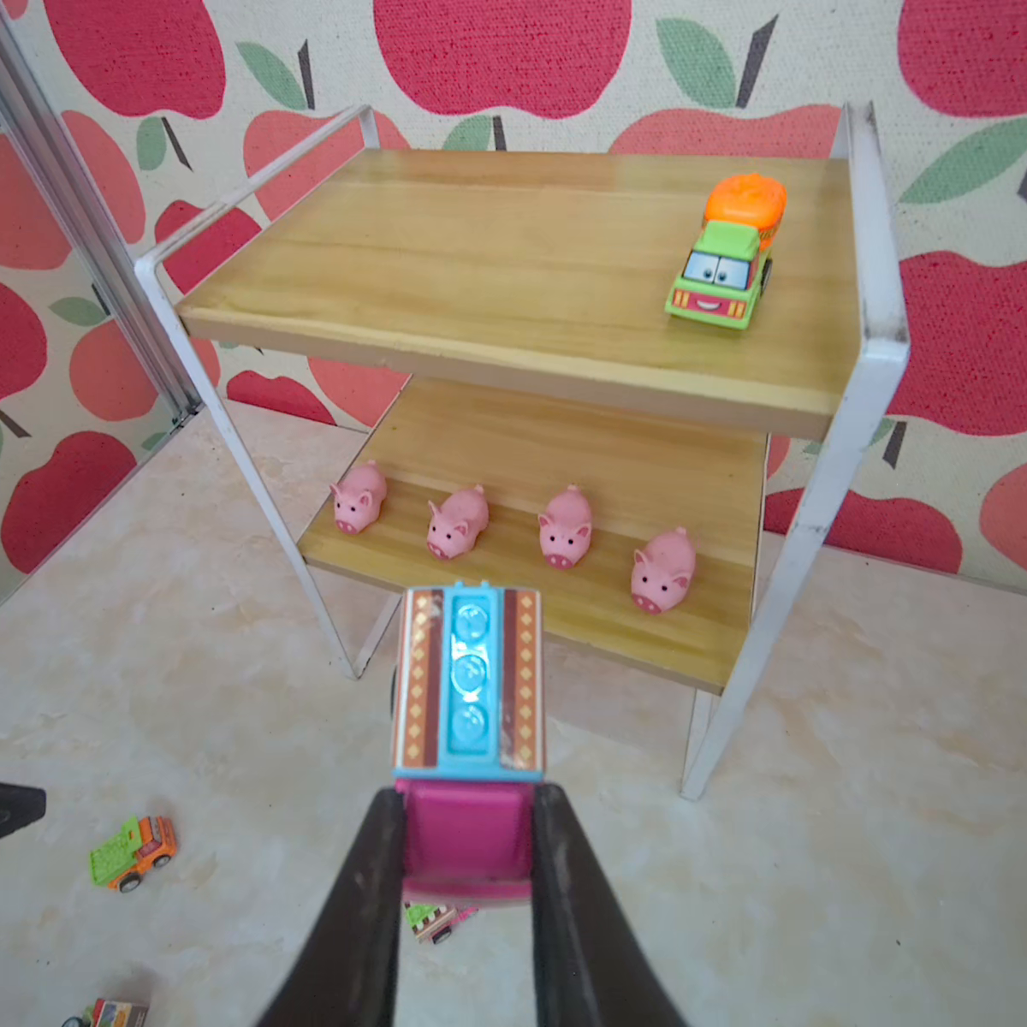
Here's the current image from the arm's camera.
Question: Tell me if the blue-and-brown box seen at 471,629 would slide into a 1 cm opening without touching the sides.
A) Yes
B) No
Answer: B

